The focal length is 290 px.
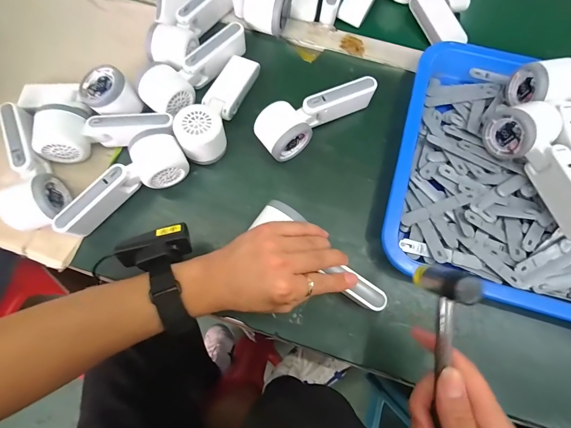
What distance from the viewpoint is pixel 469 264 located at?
338 mm

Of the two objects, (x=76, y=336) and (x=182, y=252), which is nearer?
(x=76, y=336)

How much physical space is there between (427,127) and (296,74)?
0.668 feet

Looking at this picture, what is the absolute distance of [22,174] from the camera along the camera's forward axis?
0.354 metres

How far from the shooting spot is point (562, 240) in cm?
33.2

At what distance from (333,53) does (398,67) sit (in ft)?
0.323

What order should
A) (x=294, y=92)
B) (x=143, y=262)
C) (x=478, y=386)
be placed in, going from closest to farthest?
(x=478, y=386)
(x=143, y=262)
(x=294, y=92)

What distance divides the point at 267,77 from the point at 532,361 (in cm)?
49.5

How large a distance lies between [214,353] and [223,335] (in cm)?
6.6

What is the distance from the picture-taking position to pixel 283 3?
0.397 metres

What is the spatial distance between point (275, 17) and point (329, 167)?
0.219 m

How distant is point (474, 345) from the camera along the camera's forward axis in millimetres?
336

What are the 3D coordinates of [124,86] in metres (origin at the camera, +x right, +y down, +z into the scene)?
(-0.203, -0.160, 0.367)

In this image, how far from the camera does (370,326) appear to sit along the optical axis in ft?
1.109

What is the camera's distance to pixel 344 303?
1.136ft

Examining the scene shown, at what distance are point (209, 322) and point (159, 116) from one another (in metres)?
0.831

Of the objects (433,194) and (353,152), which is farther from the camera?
(353,152)

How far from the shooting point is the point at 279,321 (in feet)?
1.115

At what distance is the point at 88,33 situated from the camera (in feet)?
1.418

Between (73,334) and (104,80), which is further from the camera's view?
(104,80)

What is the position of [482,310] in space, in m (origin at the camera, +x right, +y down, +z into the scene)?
(0.231, 0.113, 0.344)

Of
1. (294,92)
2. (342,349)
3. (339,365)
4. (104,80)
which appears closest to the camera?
(342,349)

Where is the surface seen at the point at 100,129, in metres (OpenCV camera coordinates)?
(-0.233, -0.106, 0.366)
